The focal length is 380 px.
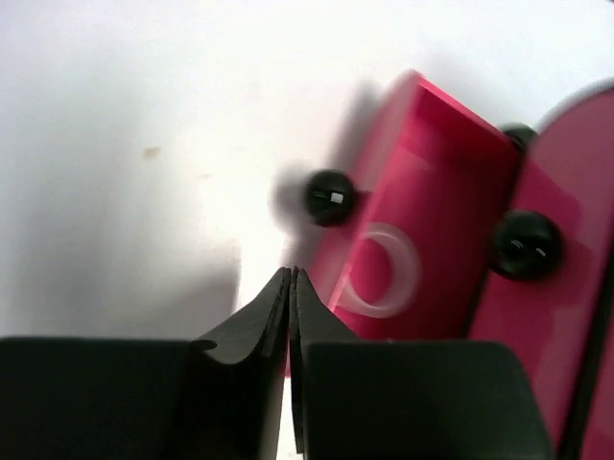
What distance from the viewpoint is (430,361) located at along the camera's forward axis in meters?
0.03

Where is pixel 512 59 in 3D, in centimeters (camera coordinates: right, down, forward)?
(16.7, -14.3, 30.2)

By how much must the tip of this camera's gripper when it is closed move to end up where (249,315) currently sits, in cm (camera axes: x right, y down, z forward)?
(-0.8, 0.4, -5.5)

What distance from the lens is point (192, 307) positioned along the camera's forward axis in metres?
0.20

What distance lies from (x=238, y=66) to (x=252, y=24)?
0.03m

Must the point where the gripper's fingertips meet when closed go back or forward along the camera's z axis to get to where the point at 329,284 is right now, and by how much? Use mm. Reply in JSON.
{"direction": "forward", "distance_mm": 34}

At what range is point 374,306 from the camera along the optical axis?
8.39 inches

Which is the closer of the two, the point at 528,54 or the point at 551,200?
the point at 551,200

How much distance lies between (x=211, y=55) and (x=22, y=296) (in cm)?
15.8

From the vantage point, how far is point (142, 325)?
0.19 meters

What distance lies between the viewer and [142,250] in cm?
19.1

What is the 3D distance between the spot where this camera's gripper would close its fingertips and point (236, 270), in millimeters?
66

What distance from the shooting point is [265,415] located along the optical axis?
6.5 cm

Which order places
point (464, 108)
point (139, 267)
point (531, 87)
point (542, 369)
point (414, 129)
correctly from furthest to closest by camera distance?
point (531, 87) > point (414, 129) > point (464, 108) > point (139, 267) > point (542, 369)

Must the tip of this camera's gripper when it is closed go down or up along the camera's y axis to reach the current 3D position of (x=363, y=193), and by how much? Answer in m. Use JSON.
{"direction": "up", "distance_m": 0.039}

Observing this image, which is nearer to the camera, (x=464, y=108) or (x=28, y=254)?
(x=28, y=254)

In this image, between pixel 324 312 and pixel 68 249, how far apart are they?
0.478 feet

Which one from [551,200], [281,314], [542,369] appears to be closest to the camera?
[281,314]

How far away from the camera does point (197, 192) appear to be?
204 mm

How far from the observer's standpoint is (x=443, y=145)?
0.24 m

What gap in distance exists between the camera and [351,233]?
185 millimetres

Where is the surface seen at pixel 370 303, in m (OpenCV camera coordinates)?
(0.036, 0.039, 0.216)

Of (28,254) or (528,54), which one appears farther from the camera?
(528,54)

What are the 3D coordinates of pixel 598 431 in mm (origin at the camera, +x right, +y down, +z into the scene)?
(87, 58, 111)

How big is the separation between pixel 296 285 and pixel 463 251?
0.16 meters

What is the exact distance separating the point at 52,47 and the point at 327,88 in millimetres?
150

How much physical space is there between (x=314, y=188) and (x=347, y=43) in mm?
120
